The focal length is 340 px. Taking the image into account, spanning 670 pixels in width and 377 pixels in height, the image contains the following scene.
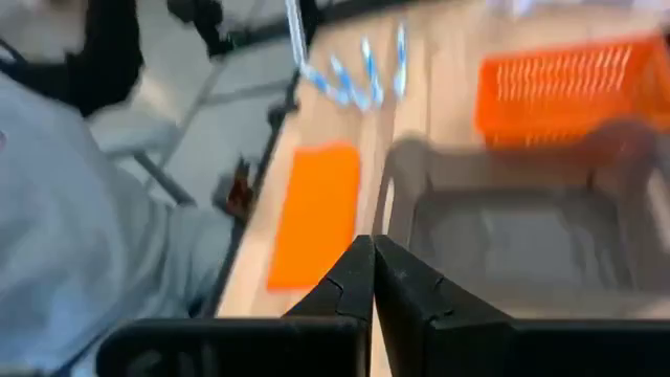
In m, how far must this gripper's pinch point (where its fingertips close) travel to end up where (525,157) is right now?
0.254

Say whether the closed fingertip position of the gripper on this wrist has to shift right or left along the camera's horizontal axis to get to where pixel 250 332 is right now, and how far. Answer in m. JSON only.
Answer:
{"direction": "left", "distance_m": 0.019}

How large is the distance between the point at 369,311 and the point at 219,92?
234.1 centimetres

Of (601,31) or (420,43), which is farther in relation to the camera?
(420,43)

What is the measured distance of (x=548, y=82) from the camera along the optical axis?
14.40 inches

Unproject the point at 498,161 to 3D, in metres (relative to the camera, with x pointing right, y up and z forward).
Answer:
(0.151, 0.026, 0.315)

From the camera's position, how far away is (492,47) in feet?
1.518

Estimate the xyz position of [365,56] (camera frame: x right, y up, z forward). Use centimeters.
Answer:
(4.8, 21.9, 55.1)

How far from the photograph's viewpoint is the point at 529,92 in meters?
0.378

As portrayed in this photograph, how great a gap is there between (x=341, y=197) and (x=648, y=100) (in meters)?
0.305

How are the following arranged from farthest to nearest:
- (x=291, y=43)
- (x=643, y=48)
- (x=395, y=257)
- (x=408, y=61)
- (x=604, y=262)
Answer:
(x=291, y=43)
(x=408, y=61)
(x=643, y=48)
(x=604, y=262)
(x=395, y=257)

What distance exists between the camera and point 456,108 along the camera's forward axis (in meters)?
0.422

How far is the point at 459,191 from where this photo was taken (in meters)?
0.354

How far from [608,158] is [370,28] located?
1.505 feet

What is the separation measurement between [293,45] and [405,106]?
0.284 m

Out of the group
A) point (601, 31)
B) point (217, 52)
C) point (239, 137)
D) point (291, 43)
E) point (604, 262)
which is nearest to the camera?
point (604, 262)

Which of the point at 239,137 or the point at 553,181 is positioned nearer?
the point at 553,181

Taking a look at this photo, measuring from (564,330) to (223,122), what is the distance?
2.062 m

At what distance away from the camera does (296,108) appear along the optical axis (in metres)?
0.546

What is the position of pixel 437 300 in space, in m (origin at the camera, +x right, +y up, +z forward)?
(0.019, -0.021, 0.064)

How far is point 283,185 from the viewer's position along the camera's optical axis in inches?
18.01

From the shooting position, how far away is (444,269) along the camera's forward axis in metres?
0.311

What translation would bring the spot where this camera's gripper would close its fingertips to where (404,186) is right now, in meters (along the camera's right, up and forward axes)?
(0.058, 0.022, 0.234)

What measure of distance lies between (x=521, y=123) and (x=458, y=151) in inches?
2.96

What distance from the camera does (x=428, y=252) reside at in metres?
0.327

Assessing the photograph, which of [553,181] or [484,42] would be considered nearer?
[553,181]

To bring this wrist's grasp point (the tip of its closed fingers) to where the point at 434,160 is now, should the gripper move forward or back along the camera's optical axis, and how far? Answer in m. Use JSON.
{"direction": "forward", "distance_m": 0.225}
